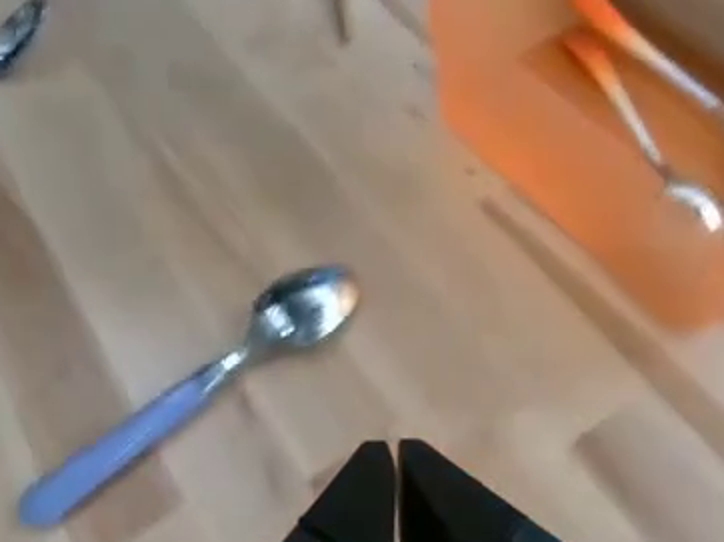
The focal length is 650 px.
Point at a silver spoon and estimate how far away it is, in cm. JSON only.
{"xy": [305, 307], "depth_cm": 27.9}
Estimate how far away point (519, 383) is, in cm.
26.3
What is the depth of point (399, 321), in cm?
28.0
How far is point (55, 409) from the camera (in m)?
0.274
